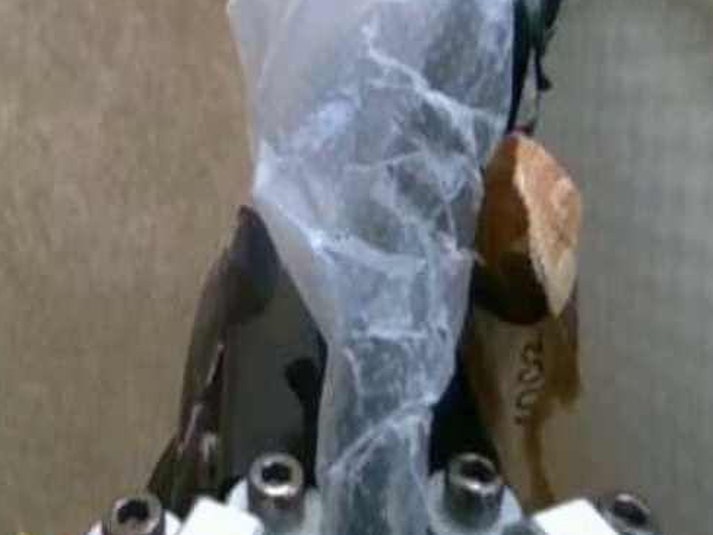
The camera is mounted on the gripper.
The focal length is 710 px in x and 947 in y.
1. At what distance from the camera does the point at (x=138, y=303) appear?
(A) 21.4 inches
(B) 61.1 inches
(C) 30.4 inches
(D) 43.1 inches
A
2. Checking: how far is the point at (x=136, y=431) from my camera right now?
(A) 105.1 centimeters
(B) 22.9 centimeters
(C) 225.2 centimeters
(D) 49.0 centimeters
D
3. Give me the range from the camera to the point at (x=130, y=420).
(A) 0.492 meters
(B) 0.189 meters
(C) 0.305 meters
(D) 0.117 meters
A
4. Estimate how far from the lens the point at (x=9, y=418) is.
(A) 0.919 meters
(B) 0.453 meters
B
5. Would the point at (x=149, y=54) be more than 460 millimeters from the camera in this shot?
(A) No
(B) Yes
B
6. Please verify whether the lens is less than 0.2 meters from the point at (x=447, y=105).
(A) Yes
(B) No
A
